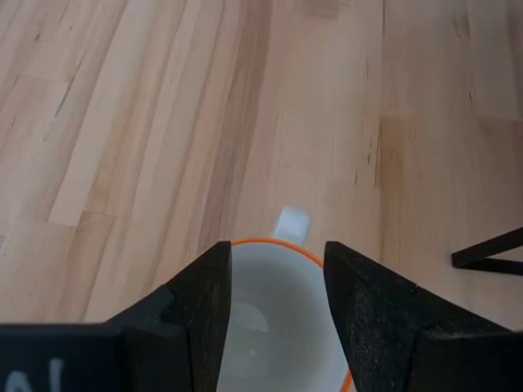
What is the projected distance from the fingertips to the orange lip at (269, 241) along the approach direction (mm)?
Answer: About 52 mm, forward only.
